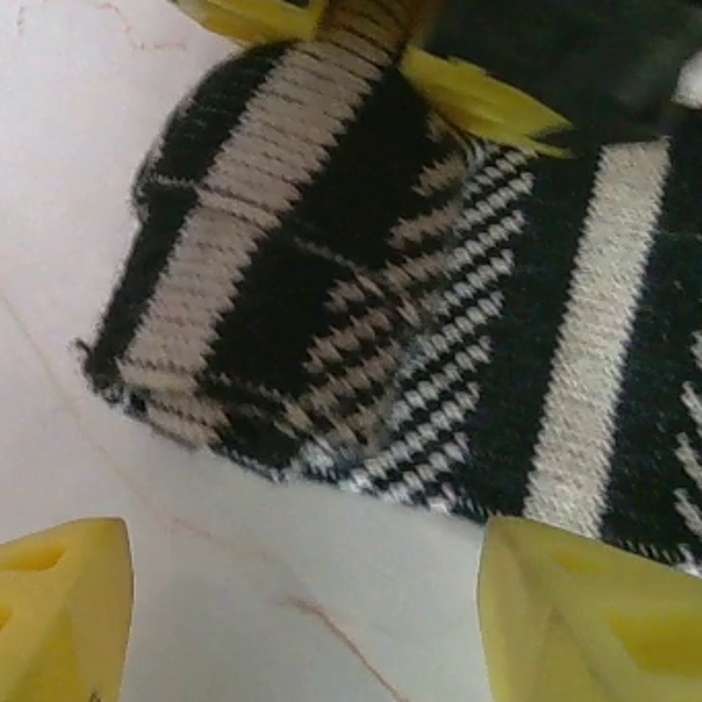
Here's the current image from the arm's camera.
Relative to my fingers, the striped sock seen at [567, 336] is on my right.
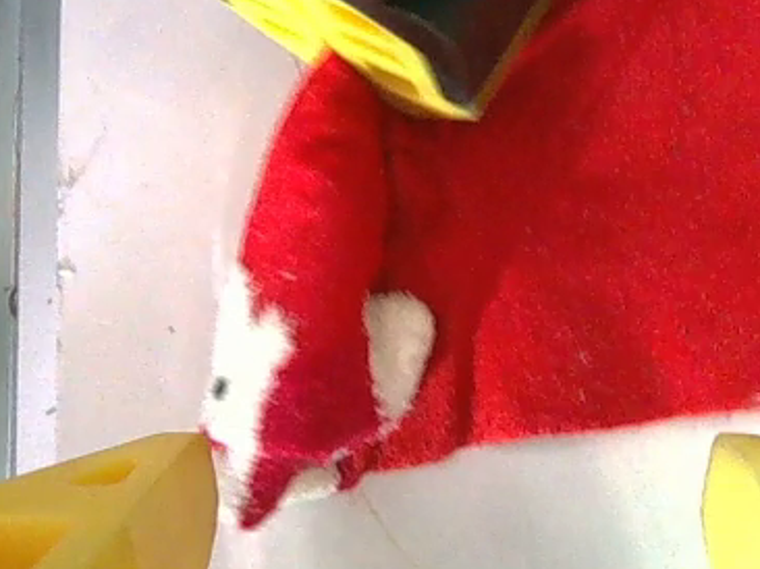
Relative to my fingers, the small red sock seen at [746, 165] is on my right.
